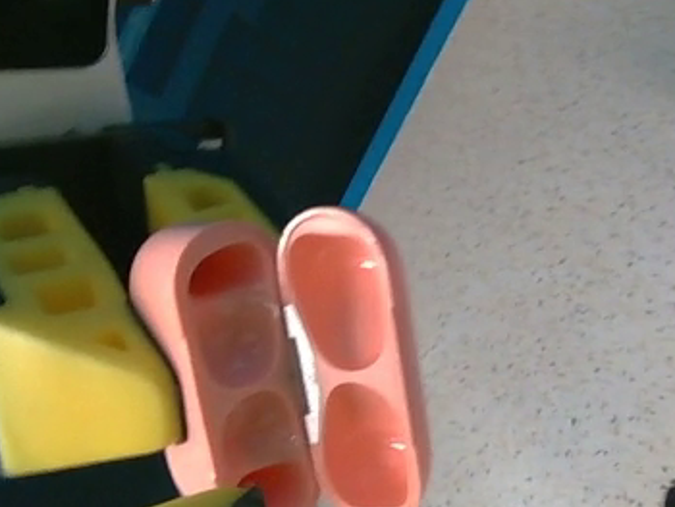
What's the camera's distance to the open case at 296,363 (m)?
0.139m

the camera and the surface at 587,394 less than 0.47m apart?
yes

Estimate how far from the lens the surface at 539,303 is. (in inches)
16.9in

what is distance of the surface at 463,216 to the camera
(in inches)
21.2in

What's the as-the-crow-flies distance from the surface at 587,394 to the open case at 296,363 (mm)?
271mm

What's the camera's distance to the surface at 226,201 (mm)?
182mm

